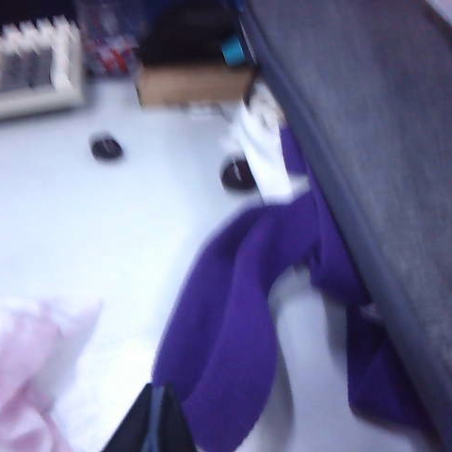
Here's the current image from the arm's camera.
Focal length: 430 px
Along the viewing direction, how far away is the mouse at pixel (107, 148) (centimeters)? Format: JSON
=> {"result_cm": 38.0}
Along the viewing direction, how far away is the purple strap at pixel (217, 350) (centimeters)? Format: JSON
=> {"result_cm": 18.8}
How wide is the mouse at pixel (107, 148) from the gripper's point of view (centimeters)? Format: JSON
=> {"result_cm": 2.6}
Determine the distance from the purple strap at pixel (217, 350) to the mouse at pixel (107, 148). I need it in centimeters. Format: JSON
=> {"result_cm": 24.5}
